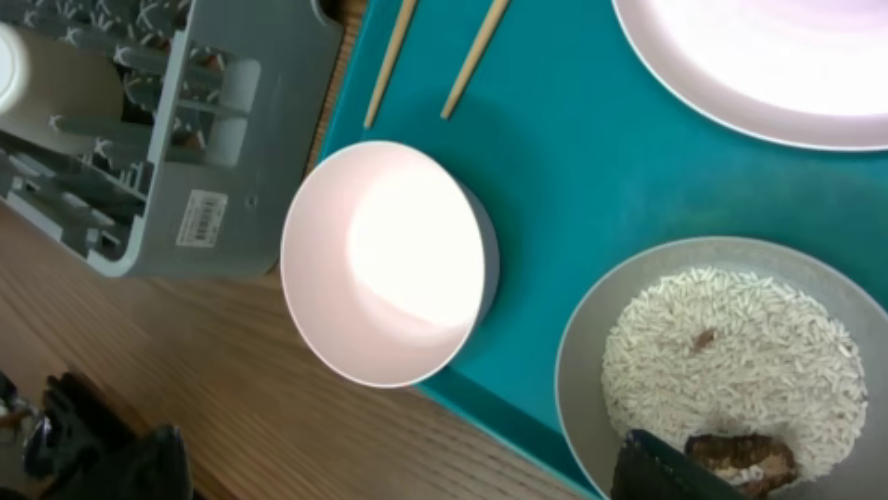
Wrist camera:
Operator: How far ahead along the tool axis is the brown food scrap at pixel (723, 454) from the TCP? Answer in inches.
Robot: 4.1 in.
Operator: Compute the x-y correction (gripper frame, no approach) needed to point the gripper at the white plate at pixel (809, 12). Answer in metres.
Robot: Right 0.162 m, up 0.055 m.
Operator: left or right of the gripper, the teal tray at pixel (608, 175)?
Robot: Right.
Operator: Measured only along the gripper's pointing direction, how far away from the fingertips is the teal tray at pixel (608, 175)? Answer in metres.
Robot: 0.198 m.
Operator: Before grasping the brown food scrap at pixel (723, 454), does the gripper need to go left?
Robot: Nope.
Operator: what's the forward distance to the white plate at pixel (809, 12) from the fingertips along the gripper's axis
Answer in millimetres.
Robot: 181 mm.
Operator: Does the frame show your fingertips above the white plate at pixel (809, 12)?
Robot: Nope.
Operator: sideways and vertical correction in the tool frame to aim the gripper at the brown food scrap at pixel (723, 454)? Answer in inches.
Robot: Right 4.9 in, down 4.0 in.
